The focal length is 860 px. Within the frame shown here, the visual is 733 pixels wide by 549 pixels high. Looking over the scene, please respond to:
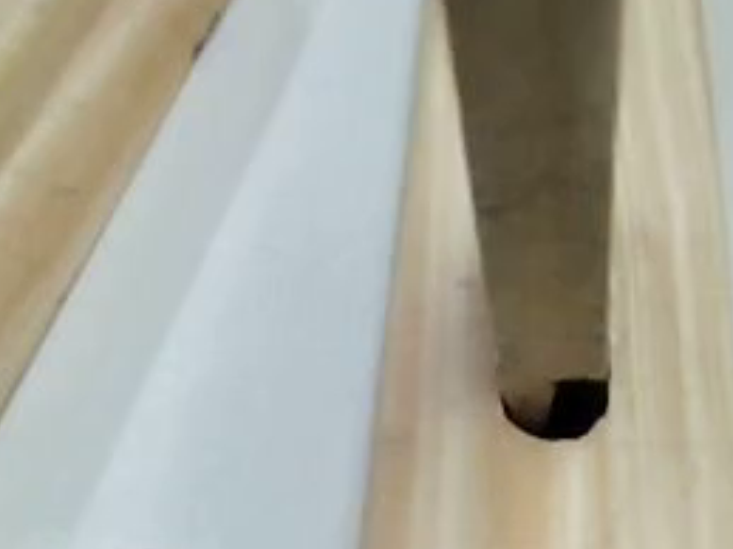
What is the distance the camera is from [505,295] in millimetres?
70

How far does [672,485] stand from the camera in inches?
3.03

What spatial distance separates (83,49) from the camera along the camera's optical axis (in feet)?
0.535

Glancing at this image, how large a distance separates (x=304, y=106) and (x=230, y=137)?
0.014 m

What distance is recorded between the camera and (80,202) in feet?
0.516

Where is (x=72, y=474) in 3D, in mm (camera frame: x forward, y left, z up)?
(127, 42, -29)

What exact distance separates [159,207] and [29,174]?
21 millimetres

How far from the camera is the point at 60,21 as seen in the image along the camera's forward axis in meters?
0.159

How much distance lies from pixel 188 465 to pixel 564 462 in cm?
6.2

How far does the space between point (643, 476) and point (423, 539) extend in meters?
0.022

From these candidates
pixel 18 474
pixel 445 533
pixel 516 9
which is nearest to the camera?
pixel 516 9

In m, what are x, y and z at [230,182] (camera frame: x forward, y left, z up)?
(0.162, 0.023, 0.015)

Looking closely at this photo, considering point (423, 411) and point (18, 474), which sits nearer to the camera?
point (423, 411)

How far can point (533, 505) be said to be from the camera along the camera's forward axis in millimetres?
78

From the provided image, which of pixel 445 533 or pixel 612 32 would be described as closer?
pixel 612 32

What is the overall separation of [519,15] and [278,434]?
8.3 cm

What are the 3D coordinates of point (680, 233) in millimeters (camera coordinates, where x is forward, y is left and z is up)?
(100, -37, 5)

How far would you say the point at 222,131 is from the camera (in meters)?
0.172

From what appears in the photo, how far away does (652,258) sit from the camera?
9.7 centimetres

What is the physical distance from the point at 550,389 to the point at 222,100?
0.378ft

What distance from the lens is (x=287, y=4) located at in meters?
0.194

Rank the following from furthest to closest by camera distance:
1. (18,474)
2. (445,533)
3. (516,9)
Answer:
(18,474) > (445,533) > (516,9)
